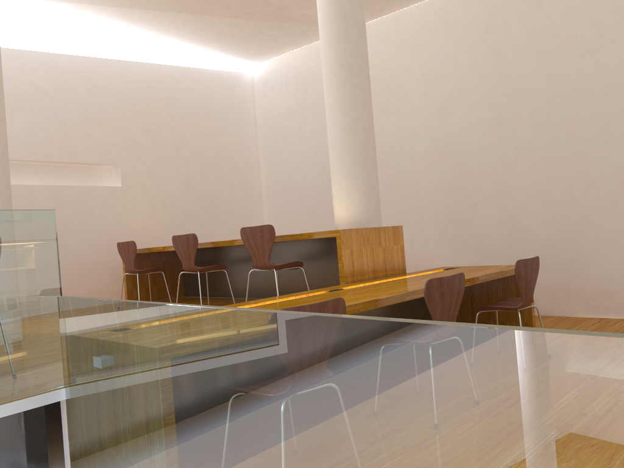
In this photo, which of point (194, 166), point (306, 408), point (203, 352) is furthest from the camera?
point (194, 166)

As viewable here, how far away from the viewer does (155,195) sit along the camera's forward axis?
6821mm

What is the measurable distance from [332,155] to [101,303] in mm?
3162

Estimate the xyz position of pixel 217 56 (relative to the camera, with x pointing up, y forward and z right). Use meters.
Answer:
(2.50, 7.62, -1.33)

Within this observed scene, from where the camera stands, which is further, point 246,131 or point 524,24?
point 246,131

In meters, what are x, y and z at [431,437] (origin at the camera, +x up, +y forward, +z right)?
(-0.34, 0.90, 0.20)

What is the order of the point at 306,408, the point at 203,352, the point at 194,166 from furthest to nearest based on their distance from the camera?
the point at 194,166 → the point at 203,352 → the point at 306,408

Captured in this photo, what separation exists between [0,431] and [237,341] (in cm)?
167

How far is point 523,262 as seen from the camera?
343 centimetres

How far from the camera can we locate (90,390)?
209cm

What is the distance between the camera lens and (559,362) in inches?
29.0

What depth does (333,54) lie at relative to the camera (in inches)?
187

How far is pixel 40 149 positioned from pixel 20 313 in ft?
13.8

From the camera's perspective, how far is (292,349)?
3.81 ft

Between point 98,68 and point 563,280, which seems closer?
point 563,280

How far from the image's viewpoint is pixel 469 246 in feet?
19.1

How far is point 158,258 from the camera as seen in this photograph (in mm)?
6212

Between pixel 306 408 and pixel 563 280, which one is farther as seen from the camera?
pixel 563 280

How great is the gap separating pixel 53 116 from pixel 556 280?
5.56 metres

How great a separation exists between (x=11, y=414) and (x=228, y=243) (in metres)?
2.60

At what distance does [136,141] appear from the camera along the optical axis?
668 cm

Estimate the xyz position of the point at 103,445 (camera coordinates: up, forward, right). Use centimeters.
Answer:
(-79, 202, -78)

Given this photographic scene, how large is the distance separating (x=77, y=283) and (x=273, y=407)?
5.45 m
